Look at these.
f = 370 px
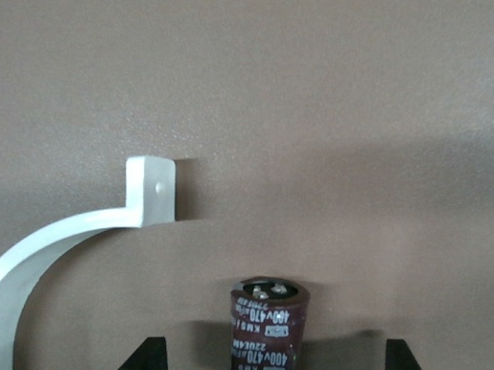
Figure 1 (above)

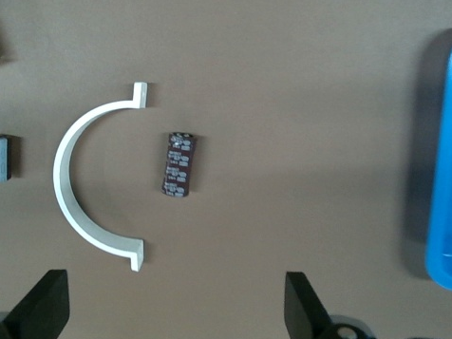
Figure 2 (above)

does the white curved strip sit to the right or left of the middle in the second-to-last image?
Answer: left
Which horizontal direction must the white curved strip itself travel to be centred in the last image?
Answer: right
